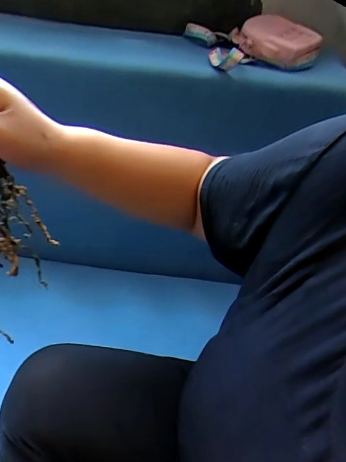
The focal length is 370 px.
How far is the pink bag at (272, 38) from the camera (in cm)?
61.3
